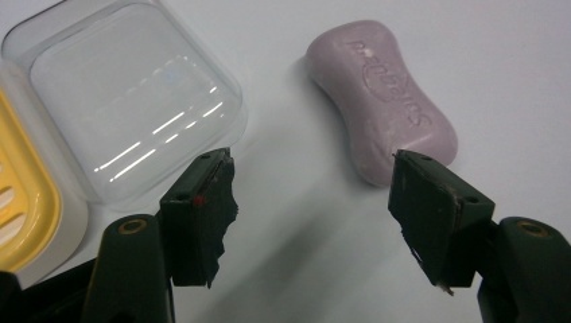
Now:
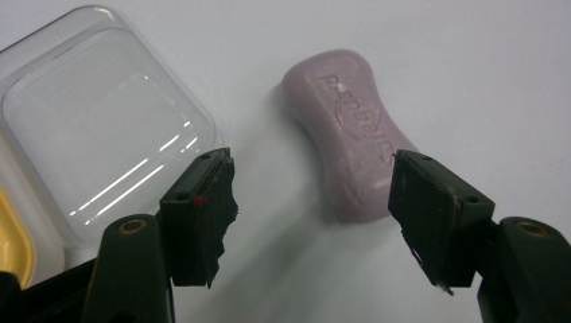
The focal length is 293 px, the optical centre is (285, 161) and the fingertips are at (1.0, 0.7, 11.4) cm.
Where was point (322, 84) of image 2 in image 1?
[349, 49]
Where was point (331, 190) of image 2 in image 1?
[357, 153]
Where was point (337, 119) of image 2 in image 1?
[364, 82]
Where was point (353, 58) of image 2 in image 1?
[379, 27]
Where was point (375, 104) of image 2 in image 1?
[401, 69]
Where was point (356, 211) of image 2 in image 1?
[383, 172]
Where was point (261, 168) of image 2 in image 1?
[286, 134]
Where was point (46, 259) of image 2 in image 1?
[72, 211]
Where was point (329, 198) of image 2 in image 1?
[354, 161]
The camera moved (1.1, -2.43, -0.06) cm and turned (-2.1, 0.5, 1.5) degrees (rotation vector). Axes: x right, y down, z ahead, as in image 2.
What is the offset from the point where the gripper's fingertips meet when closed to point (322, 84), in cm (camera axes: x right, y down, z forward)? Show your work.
Same point in image 1: (349, 49)
Lens distortion: small
Corrected for the turn = (349, 49) rotated by (2.1, -0.5, -1.5) degrees = (344, 35)
Disparity in y = 35 - 84 = -49 px
Pixels from centre = 35 - 161 = -126 px
Depth = (focal length * move down - pixels from centre * move ahead) / disparity = (293 * (-2.43) - (-126) * (-0.06)) / (-49) = (-711.99 - 7.56) / (-49) = -719.55 / (-49) = 14.7 cm
Right of the camera = (x - centre x) * depth / focal length = (322 - 285) * 14.7 / 293 = 1.9 cm
Down from the camera = (y - centre y) * depth / focal length = (84 - 161) * 14.7 / 293 = -3.9 cm
From the fingertips = (right, down, depth) - fingertips = (1.9, -3.9, 14.7) - (1.0, 0.7, 11.4) = (0.9, -4.6, 3.3) cm
Would the fingertips close on that exact spot? no
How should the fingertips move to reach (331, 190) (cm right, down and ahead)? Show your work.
Same point in image 1: (357, 153)
Lens distortion: small
Corrected for the turn = (357, 153) rotated by (2.1, -0.5, -1.5) degrees = (354, 140)
Disparity in y = 140 - 190 = -50 px
Pixels from centre = 140 - 161 = -21 px
Depth = (focal length * move down - pixels from centre * move ahead) / disparity = (293 * (-2.43) - (-21) * (-0.06)) / (-50) = (-711.99 - 1.26) / (-50) = -713.25 / (-50) = 14.3 cm
Right of the camera = (x - centre x) * depth / focal length = (331 - 285) * 14.3 / 293 = 2.2 cm
Down from the camera = (y - centre y) * depth / focal length = (190 - 161) * 14.3 / 293 = 1.4 cm
From the fingertips = (right, down, depth) - fingertips = (2.2, 1.4, 14.3) - (1.0, 0.7, 11.4) = (1.2, 0.7, 2.9) cm
Would the fingertips close on that exact spot? no
